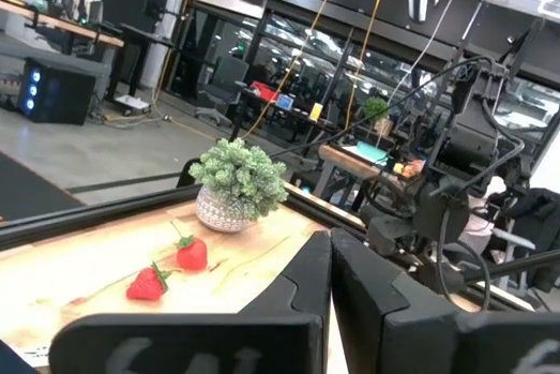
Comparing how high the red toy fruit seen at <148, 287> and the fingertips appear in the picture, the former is lower.
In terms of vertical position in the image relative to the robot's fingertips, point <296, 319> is further down.
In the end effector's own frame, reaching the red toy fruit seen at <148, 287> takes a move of 16cm to the left, 16cm down and 19cm forward.
